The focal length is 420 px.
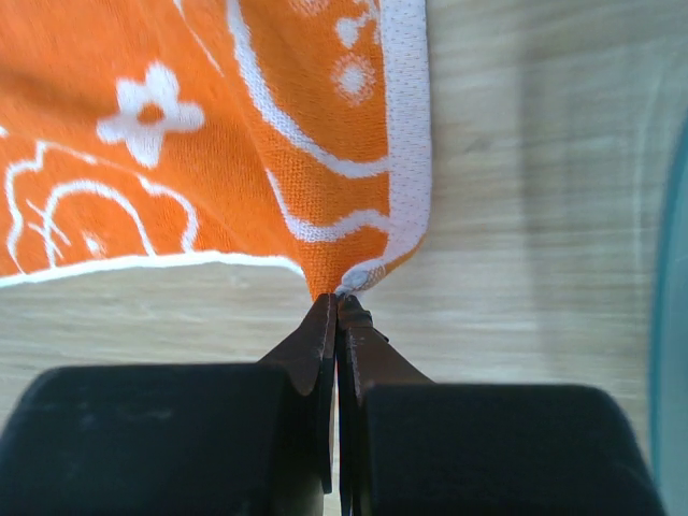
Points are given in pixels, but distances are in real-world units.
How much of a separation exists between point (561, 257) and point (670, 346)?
0.056 metres

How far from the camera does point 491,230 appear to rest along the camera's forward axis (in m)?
0.171

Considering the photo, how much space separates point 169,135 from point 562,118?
0.554ft

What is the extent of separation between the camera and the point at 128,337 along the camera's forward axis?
27.8cm

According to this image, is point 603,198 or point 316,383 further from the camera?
point 603,198

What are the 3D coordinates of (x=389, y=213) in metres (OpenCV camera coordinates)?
(0.018, -0.018, 0.172)

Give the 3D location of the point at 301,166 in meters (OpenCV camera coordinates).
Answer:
(-0.017, -0.035, 0.160)

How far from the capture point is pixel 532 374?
19.1 cm

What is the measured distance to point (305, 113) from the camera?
0.527ft

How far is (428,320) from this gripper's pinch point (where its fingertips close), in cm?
6.5

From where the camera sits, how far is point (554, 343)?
0.182 metres

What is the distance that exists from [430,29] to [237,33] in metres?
0.072

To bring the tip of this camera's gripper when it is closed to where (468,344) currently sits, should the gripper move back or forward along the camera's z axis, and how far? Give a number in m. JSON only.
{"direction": "forward", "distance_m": 0.046}

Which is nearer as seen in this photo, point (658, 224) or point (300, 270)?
point (658, 224)

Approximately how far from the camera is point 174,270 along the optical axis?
23.9cm

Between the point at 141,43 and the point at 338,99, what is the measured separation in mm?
99

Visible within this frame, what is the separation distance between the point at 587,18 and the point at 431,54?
5.0 cm

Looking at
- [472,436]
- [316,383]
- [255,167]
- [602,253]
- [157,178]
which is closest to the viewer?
[472,436]

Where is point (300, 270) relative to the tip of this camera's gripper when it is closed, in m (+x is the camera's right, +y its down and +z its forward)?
(-0.020, -0.012, 0.061)

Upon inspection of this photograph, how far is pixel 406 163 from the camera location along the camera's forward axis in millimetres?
167

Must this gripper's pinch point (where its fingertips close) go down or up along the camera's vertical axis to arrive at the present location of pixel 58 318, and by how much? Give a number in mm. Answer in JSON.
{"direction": "down", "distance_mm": 25}

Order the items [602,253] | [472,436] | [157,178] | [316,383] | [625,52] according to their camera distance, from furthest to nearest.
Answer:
[157,178], [602,253], [625,52], [316,383], [472,436]

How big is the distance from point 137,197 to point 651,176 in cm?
23.2

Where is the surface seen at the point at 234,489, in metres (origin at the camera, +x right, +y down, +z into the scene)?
(-0.008, 0.017, 0.030)

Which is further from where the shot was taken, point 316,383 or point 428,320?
point 428,320

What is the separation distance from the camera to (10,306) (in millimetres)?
311

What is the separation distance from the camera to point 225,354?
0.831ft
